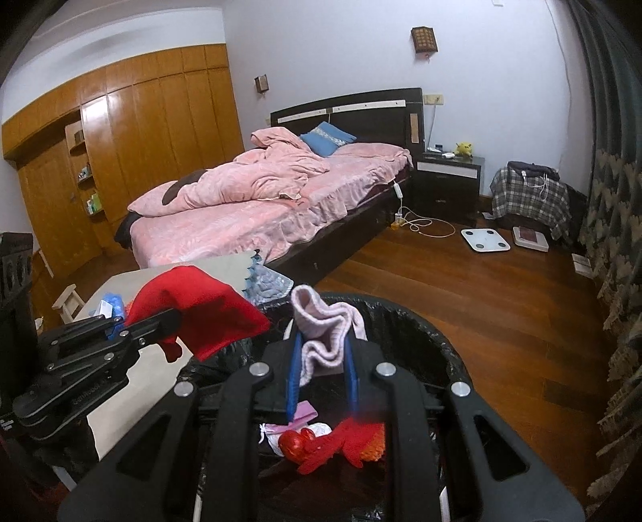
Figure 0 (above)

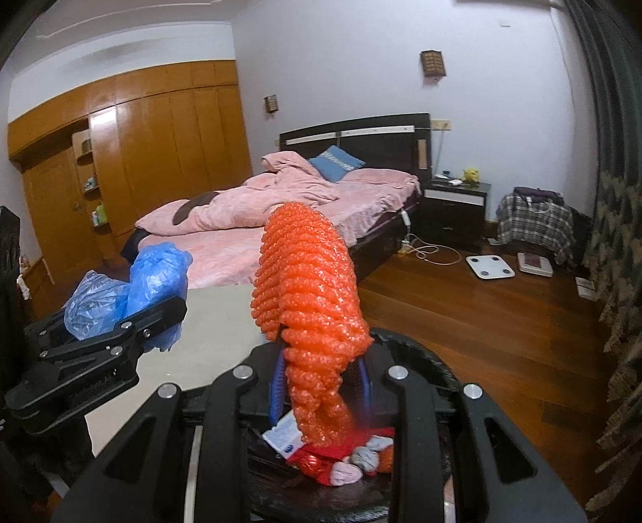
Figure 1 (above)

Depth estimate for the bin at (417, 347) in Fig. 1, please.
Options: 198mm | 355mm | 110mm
355mm
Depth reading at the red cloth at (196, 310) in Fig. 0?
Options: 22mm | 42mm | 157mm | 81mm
157mm
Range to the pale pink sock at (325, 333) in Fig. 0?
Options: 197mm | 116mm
116mm
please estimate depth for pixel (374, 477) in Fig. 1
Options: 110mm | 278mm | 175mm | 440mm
278mm
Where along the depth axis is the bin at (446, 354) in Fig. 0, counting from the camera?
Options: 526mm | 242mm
242mm
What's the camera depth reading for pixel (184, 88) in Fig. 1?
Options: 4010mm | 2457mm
2457mm
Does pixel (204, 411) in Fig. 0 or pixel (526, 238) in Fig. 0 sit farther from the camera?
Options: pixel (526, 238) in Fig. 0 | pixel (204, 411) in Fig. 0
pixel (526, 238) in Fig. 0
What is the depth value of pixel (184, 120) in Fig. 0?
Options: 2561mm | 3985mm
2561mm
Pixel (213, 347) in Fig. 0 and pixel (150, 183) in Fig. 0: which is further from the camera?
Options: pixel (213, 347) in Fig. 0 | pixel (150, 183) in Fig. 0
pixel (150, 183) in Fig. 0
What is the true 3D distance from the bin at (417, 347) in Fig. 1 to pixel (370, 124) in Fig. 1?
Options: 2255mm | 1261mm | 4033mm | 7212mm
2255mm
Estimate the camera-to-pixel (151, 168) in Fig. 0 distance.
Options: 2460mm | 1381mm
2460mm
